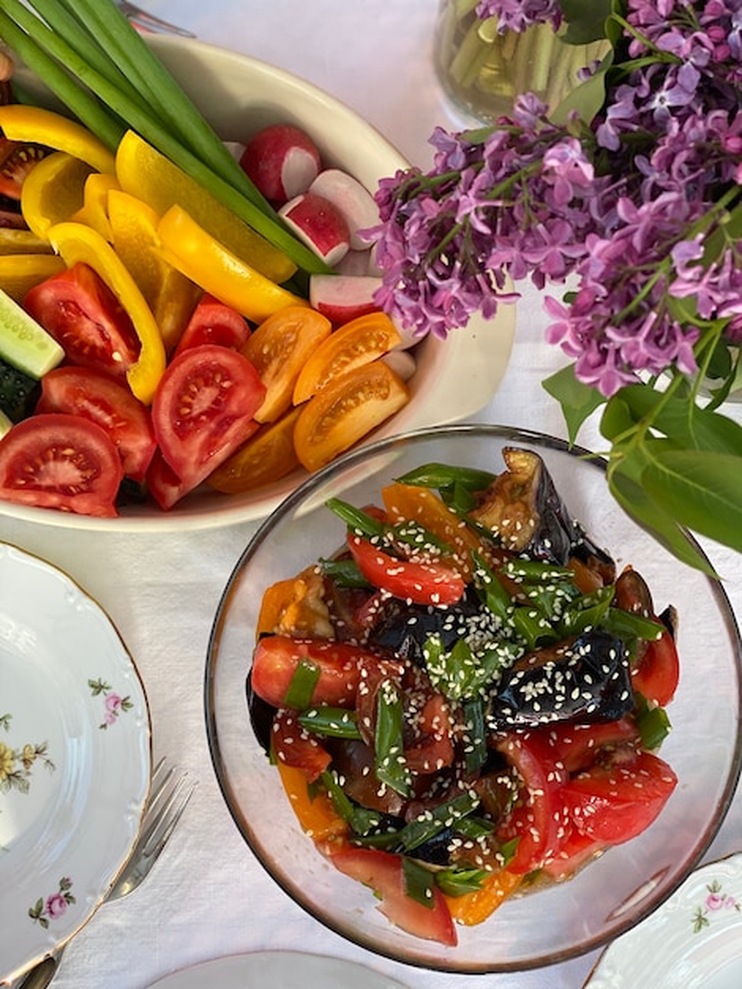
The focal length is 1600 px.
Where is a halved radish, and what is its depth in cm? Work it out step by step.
Location: (281, 161)
Edges: (251, 138), (308, 187)
Span in the image = √((308 - 251)² + (187 - 138)²) = 75 px
True span ≈ 3.2 cm
Depth = focal length × true span / span in the image = 1600 × 3.2 / 75 = 68.3 cm
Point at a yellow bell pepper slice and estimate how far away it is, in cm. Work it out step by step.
Location: (127, 296)
Edges: (70, 221), (160, 378)
Span in the image = √((160 - 70)² + (378 - 221)²) = 181 px
True span ≈ 7.5 cm
Depth = focal length × true span / span in the image = 1600 × 7.5 / 181 = 66.3 cm
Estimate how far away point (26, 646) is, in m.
0.706
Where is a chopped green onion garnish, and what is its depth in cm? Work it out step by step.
Location: (390, 740)
Edges: (387, 680), (397, 792)
Span in the image = √((397 - 387)² + (792 - 680)²) = 112 px
True span ≈ 4.4 cm
Depth = focal length × true span / span in the image = 1600 × 4.4 / 112 = 62.9 cm
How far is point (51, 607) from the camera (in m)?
0.700
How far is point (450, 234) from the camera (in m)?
0.471
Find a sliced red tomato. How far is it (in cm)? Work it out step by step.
Location: (202, 416)
Edges: (163, 507), (231, 349)
Span in the image = √((231 - 163)² + (507 - 349)²) = 172 px
True span ≈ 7.1 cm
Depth = focal length × true span / span in the image = 1600 × 7.1 / 172 = 66.0 cm
